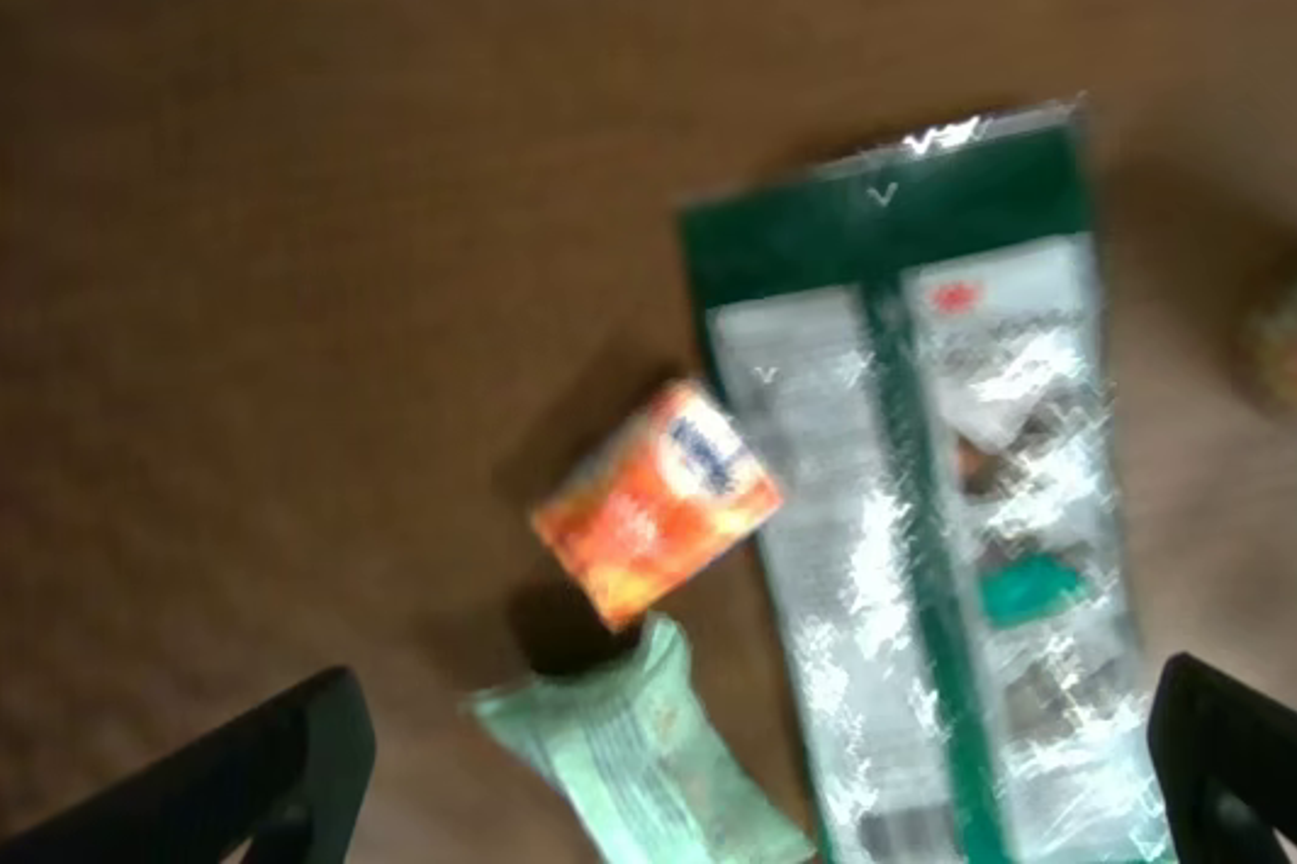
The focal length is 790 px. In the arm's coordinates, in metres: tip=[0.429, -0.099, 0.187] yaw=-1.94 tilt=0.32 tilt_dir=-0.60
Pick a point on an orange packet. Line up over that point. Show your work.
Orange packet: at (670, 497)
Spot straight below the gripper: (726, 457)
Gap right in the picture ≈ -0.018 m
Gap up in the picture ≈ -0.012 m
Picture right, in the arm's axes = (cos(yaw), sin(yaw)) = (cos(-1.94), sin(-1.94)) = (-0.361, -0.933)
Picture up, in the arm's axes = (-sin(yaw), cos(yaw)) = (0.933, -0.361)
Move = gap right · picture right + gap up · picture up = -0.018 · (-0.361, -0.933) + (-0.012) · (0.933, -0.361) = (-0.005, 0.021) m
Goal = tip + move = (0.429, -0.099) + (-0.005, 0.021) = (0.424, -0.078) m
Distance to move = √((-0.005)² + 0.021²) = 0.022 m
Lined up before moving (within 0.02 m)? 0.022 ≥ 0.02, so no
